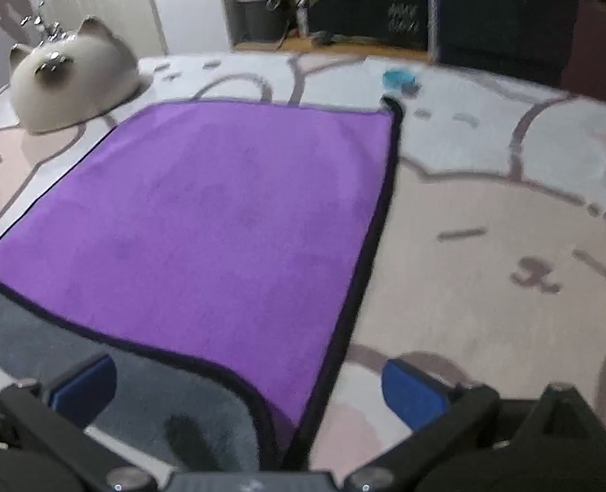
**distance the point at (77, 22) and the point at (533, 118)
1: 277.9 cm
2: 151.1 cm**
1: 277.9 cm

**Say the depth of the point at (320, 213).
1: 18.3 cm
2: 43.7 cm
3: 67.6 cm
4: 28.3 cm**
4: 28.3 cm

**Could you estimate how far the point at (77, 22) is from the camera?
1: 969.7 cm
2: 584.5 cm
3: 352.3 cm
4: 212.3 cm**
4: 212.3 cm

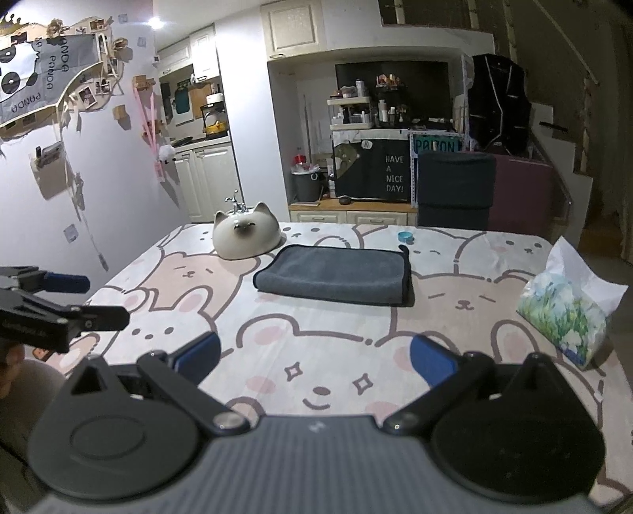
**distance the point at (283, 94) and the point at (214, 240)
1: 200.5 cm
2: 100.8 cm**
1: 200.5 cm

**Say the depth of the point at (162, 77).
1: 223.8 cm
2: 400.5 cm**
1: 223.8 cm

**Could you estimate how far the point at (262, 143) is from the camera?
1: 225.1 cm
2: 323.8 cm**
1: 225.1 cm

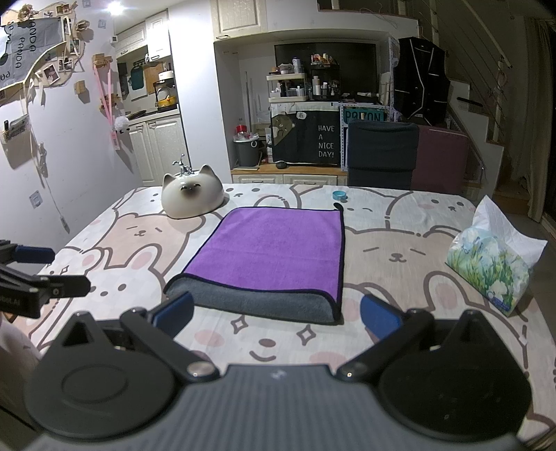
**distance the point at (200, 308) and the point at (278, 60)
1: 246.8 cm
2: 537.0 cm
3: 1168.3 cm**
1: 246.8 cm

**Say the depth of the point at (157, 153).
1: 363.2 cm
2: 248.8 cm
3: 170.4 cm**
2: 248.8 cm

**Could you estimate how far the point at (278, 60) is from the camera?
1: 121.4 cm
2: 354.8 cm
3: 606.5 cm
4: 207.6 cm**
4: 207.6 cm

